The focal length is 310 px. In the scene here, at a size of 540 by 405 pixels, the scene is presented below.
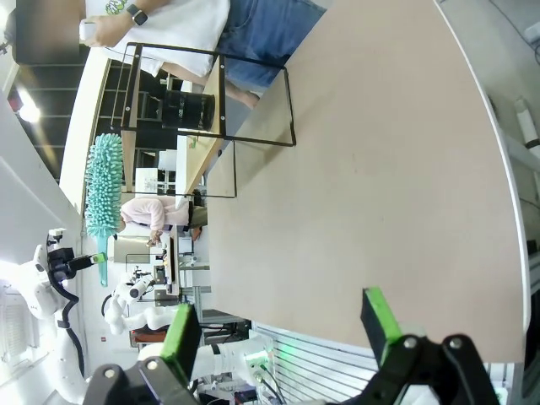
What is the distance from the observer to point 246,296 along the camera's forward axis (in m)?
0.859

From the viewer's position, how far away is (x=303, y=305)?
1.873ft

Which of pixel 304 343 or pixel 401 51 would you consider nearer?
pixel 401 51

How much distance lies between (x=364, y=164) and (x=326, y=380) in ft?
1.951

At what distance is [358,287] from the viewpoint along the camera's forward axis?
0.428 metres

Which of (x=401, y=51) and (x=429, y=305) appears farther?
(x=401, y=51)

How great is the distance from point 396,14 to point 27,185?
12.601 ft

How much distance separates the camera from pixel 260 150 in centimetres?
79.1

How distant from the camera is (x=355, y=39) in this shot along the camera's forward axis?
429mm

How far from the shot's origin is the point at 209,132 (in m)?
0.617

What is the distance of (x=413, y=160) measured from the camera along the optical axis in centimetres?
33.9

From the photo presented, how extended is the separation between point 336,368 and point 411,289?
0.462 meters

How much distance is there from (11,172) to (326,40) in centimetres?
332.6

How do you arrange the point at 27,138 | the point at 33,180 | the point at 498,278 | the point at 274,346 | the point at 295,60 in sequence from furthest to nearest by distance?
the point at 33,180 → the point at 27,138 → the point at 274,346 → the point at 295,60 → the point at 498,278

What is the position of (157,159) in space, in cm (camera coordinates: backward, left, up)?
(-537.6, 211.5, 91.1)

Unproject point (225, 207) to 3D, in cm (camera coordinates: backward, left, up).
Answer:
(-106.7, 15.9, 0.3)

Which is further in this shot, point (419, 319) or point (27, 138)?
point (27, 138)

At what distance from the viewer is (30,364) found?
2.290 m

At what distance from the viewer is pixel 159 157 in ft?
17.377

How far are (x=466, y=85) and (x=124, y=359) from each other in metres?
6.585

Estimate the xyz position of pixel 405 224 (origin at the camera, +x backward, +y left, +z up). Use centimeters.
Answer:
(-35.1, -16.7, -1.9)

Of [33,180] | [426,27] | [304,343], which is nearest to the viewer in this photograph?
[426,27]

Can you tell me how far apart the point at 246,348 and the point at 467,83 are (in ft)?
3.398
